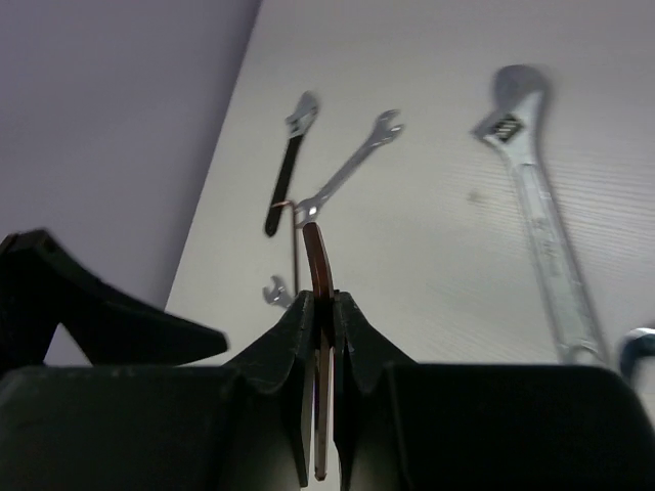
distance from camera to the slim silver wrench at column 353, row 163: 444 millimeters
measured depth of the black-handled adjustable wrench at column 288, row 170: 518 millimeters
farther of the spot at pixel column 181, row 131 and the large silver adjustable wrench at column 537, row 205: The spot at pixel column 181, row 131
the spot at pixel column 468, row 223 range from camera: 338 millimeters
